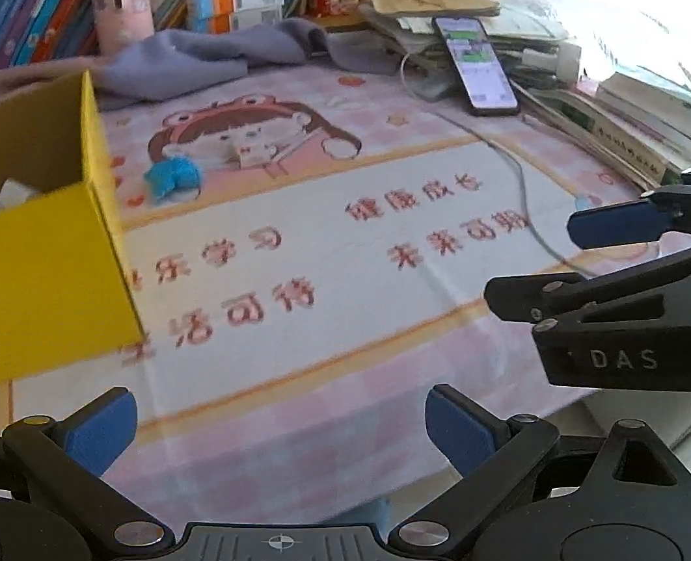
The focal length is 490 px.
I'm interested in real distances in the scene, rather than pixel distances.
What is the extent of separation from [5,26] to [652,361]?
2.701ft

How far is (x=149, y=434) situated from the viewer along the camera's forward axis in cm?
23.6

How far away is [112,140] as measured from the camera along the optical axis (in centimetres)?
48.6

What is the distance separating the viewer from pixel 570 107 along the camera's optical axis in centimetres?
52.7

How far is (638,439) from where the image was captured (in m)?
0.081

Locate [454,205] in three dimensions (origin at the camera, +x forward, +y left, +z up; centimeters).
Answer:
(40.2, -9.3, 6.3)

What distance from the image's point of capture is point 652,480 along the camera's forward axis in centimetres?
7.3

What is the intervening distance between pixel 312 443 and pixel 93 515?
7.97 inches

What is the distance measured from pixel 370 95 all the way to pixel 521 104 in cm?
19.8

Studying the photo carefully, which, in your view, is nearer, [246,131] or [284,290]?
[284,290]

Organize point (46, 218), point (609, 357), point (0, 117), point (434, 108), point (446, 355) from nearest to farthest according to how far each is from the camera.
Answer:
1. point (609, 357)
2. point (46, 218)
3. point (446, 355)
4. point (0, 117)
5. point (434, 108)

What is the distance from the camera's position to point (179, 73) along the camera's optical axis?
0.551m

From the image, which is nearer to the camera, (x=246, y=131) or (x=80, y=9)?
(x=246, y=131)

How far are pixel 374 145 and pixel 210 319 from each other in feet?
0.875

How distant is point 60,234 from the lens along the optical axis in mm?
208

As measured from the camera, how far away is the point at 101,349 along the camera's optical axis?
269mm

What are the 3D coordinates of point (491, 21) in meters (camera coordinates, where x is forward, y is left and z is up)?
(0.597, -0.217, 0.363)

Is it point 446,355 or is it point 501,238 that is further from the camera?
point 501,238

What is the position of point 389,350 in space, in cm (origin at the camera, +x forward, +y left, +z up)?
(28.8, -2.7, -4.1)

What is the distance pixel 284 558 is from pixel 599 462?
58 mm

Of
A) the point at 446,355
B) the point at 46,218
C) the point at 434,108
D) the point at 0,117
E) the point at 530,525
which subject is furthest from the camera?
the point at 434,108

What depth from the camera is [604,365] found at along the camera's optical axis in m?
0.120

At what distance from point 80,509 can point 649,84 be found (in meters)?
0.594
